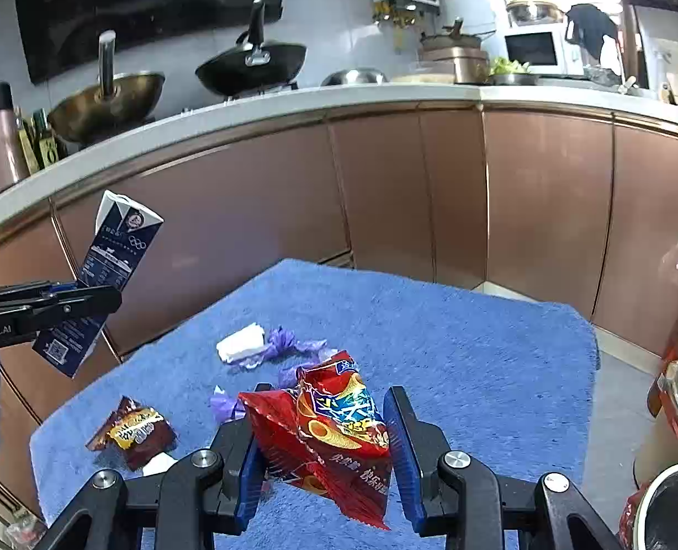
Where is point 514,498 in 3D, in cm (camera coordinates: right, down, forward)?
(4.2, 5.1, 5.9)

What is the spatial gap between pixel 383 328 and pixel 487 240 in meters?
0.890

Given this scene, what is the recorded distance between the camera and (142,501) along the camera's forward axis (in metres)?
0.055

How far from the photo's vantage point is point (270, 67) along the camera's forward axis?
29.71 inches

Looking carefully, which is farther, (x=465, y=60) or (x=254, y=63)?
(x=465, y=60)

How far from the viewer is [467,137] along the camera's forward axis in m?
0.956

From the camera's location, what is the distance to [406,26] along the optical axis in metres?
1.329

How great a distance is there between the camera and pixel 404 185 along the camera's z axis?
859 millimetres

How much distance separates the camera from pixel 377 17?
1244mm

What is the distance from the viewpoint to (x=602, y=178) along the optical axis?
0.711 m

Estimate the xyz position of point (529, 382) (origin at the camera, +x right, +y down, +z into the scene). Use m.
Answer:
(0.203, 0.108, 0.306)

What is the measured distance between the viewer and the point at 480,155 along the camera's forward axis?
39.91 inches

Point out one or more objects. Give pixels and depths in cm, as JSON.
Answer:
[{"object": "blue towel", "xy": [461, 329], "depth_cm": 40.8}, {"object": "brass-coloured pan", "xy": [107, 96], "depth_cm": 52.9}, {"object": "black wok", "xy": [256, 63], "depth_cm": 71.9}]

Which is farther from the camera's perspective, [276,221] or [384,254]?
[384,254]

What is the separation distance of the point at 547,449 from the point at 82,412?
0.577 m

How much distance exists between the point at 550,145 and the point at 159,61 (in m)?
1.256

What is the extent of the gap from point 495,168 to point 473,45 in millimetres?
665

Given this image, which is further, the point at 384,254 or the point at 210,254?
the point at 384,254
